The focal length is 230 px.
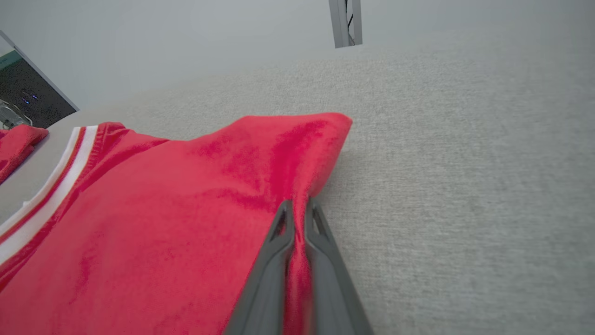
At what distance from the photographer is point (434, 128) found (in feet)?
0.47

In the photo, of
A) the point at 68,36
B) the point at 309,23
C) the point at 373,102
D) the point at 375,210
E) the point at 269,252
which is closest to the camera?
the point at 269,252

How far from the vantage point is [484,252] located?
0.307 ft

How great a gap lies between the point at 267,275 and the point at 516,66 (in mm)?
240

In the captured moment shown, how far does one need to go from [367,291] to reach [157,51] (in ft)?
2.61

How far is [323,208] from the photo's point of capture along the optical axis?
0.13 m

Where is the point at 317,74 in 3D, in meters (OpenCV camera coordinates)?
(0.021, -0.117, 0.240)

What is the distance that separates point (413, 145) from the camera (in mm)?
139

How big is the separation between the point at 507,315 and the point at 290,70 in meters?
0.28

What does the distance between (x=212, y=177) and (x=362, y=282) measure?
0.10 meters

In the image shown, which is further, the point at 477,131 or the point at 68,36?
the point at 68,36

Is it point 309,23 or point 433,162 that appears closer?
point 433,162

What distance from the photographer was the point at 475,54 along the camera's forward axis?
0.20 metres

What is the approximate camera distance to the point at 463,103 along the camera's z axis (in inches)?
6.02

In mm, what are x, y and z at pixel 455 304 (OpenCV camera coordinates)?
(61, 46, 86)

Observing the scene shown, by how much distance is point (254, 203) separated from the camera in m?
0.12

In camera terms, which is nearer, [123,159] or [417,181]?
[417,181]

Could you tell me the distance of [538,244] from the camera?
0.296 ft

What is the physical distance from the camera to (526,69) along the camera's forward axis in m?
0.17

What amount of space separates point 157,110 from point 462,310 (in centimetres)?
34.4

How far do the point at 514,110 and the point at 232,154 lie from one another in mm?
179

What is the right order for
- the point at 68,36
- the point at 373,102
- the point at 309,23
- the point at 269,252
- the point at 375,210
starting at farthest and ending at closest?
1. the point at 68,36
2. the point at 309,23
3. the point at 373,102
4. the point at 375,210
5. the point at 269,252

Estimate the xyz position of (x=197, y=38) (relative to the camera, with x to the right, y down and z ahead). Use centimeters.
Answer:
(-25.7, -38.1, 58.5)
